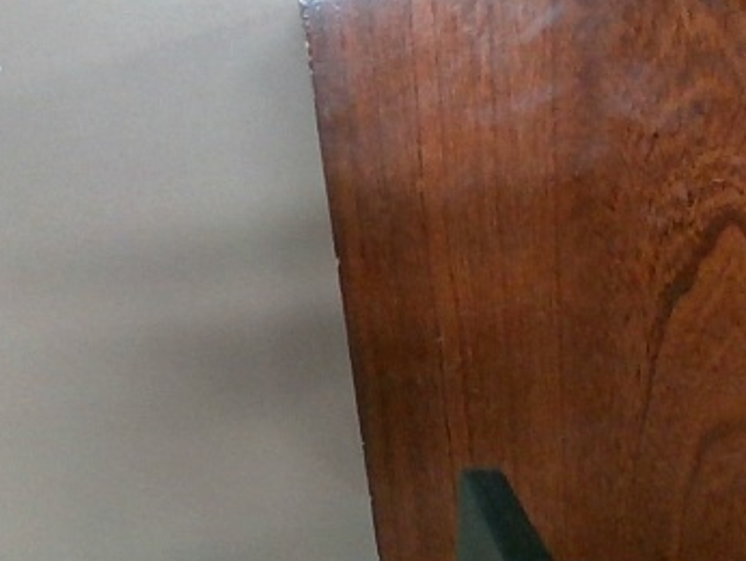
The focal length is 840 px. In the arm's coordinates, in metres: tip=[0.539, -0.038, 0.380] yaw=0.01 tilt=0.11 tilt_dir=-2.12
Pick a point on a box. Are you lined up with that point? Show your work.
Box: at (647, 294)
Where the gripper would land: (286, 160)
Offset right in the picture: about 0.153 m
Offset up in the picture: about -0.021 m
Picture right, in the arm's axes = (cos(yaw), sin(yaw)) = (cos(0.01), sin(0.01)) = (1.000, 0.010)
Picture up, in the arm's axes = (-sin(yaw), cos(yaw)) = (-0.010, 1.000)
Move = offset right * picture right + offset up * picture up = 0.153 * (1.000, 0.010) + (-0.021) * (-0.010, 1.000) = (0.153, -0.019) m
Target = tip + move = (0.539, -0.038) + (0.153, -0.019) = (0.692, -0.057) m
Distance to move = sqrt(0.153^2 + (-0.019)^2) = 0.154 m
Lined up (within 0.02 m)? 0.154 >= 0.02, so no
